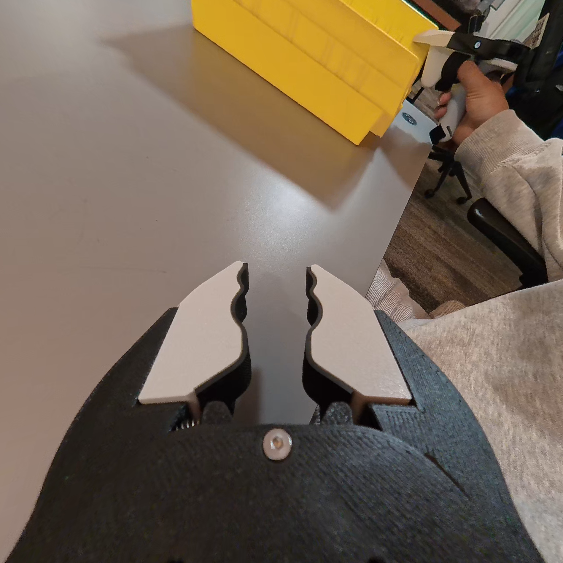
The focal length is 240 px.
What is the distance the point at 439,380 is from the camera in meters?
0.07

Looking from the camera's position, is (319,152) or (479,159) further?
(479,159)

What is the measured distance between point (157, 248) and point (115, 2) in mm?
335

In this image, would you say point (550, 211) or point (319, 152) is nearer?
point (319, 152)

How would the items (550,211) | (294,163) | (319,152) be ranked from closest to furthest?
(294,163), (319,152), (550,211)

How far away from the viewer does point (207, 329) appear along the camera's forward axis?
0.08m

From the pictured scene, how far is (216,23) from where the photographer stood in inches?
11.59

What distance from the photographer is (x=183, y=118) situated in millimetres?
230

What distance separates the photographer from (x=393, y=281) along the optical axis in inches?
13.98

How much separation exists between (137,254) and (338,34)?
30.1 cm

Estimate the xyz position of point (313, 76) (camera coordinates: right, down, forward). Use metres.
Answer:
(0.038, -0.248, 0.289)

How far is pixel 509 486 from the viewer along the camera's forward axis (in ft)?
0.43

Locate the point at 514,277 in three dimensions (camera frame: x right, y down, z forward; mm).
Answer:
(1784, -28, 1829)

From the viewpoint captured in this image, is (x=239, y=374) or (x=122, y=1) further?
(x=122, y=1)

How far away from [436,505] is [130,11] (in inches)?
18.53

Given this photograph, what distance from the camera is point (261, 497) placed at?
4.3 centimetres

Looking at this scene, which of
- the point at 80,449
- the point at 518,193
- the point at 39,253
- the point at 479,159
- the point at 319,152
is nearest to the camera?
the point at 80,449

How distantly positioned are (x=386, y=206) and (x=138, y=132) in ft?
0.88

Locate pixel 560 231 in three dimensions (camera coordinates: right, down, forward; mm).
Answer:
(369, -67, 316)

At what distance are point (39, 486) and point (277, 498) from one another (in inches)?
4.92

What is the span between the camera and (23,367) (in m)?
0.11

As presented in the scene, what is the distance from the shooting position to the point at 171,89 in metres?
0.24

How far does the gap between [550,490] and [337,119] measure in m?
0.38
